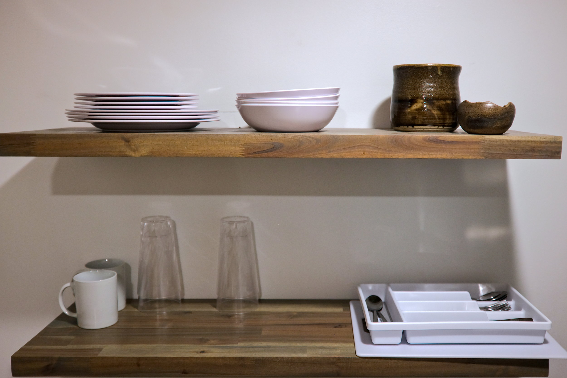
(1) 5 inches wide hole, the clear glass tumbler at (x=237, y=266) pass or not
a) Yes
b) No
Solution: a
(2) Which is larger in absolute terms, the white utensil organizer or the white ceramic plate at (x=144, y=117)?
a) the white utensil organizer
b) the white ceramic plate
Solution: a
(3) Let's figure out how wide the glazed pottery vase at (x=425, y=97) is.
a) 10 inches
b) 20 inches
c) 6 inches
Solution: c
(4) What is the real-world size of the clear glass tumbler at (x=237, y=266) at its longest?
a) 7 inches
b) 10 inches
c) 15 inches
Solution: a
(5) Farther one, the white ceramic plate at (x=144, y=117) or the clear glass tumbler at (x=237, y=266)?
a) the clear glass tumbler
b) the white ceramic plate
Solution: a
